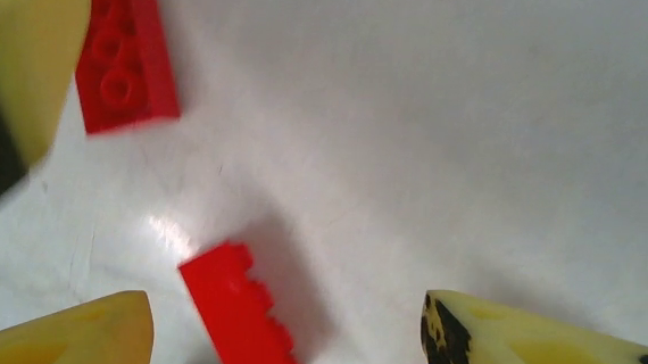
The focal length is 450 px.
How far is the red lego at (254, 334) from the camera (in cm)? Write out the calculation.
True size ≈ 2.4 cm
Opposite edges: (217, 352), (279, 323)
Apparent size = √((279 − 217)² + (352 − 323)²) = 68 px
Distance = focal length × true size ÷ apparent size = 450 × 2.4 ÷ 68 = 15.9 cm
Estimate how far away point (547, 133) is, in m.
0.150
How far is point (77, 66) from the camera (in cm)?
17.2
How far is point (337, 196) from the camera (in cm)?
16.9
